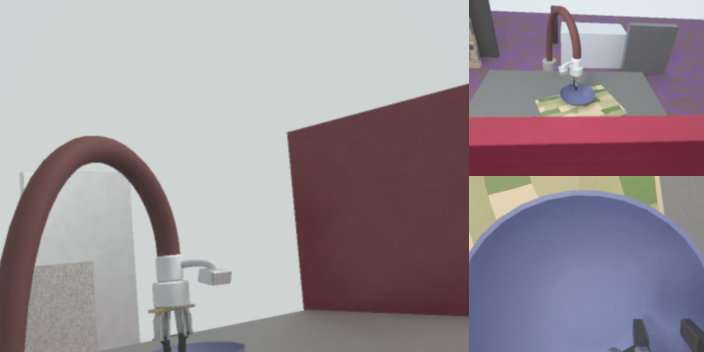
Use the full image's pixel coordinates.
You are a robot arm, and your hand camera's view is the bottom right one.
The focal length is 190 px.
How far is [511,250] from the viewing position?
142mm

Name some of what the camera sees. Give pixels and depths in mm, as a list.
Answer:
- bowl (579, 304): 165 mm

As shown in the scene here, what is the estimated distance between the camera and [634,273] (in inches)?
6.07

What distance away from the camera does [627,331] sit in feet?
0.537

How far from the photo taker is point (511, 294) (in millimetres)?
158

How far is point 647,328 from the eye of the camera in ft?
0.520

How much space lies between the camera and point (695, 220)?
146mm
